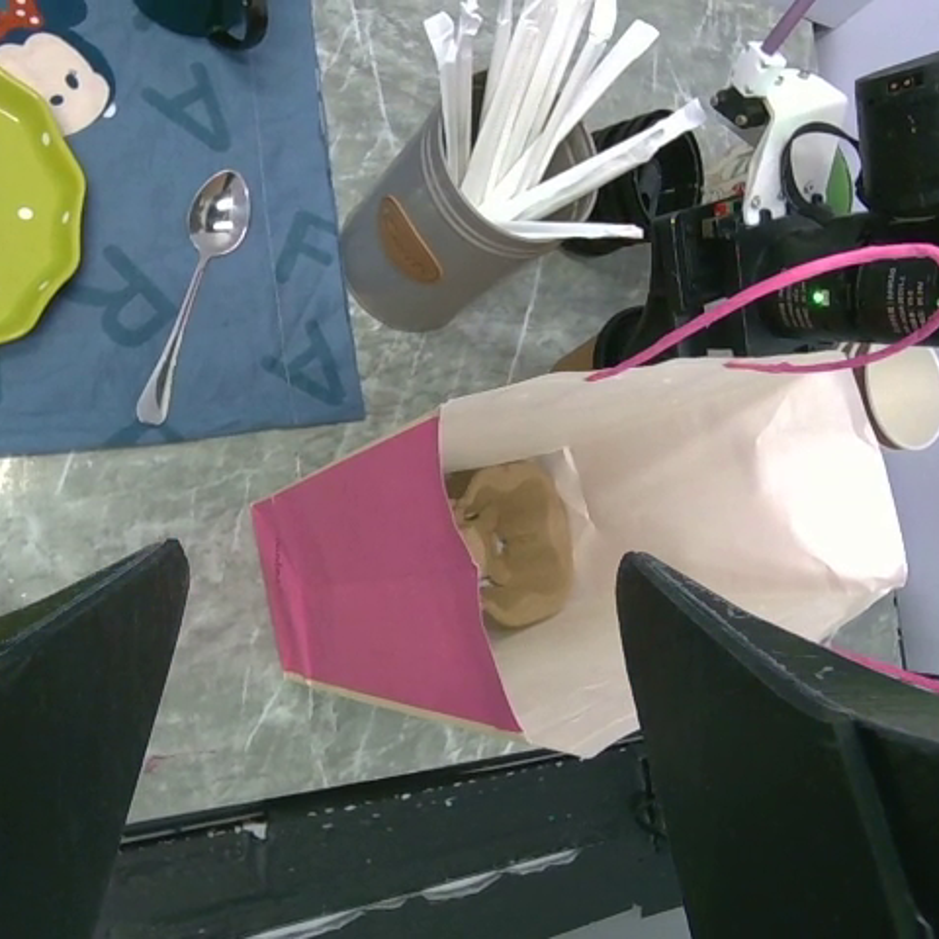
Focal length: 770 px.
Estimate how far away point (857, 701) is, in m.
0.077
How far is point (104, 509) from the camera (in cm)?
44.4
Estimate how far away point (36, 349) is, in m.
0.436
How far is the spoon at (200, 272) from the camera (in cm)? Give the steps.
True span ≈ 17.1 cm
Edges: (150, 424), (234, 173)
Span in pixels = √((234 − 150)² + (424 − 173)²) = 265 px
Depth = focal length × true span ÷ span in pixels = 770 × 17.1 ÷ 265 = 49.7 cm
